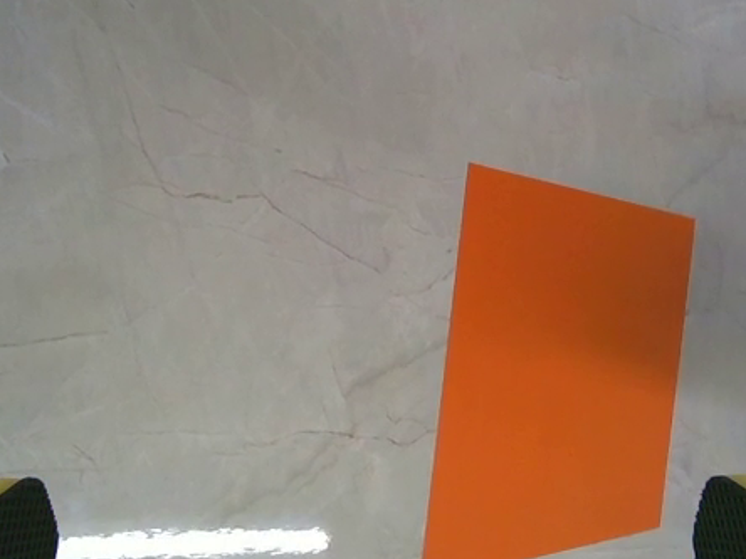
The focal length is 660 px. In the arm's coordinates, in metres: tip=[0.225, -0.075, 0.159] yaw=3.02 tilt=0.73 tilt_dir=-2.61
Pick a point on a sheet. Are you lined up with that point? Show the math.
Sheet: at (562, 383)
Where the gripper would land, going straight down: (105, 359)
Gap right in the picture ≈ 0.224 m
Gap up in the picture ≈ -0.038 m
Picture right, in the arm's axes = (cos(yaw), sin(yaw)) = (cos(3.02), sin(3.02)) = (-0.993, 0.121)
Picture up, in the arm's axes = (-sin(yaw), cos(yaw)) = (-0.121, -0.993)
Move = gap right × picture right + gap up × picture up = 0.224 × (-0.993, 0.121) + (-0.038) × (-0.121, -0.993) = (-0.218, 0.065) m
New position = tip + move = (0.225, -0.075) + (-0.218, 0.065) = (0.007, -0.010) m
Length of the move = √((-0.218)² + 0.065²) = 0.227 m
Lined up (within 0.02 m)? 0.227 ≥ 0.02, so no
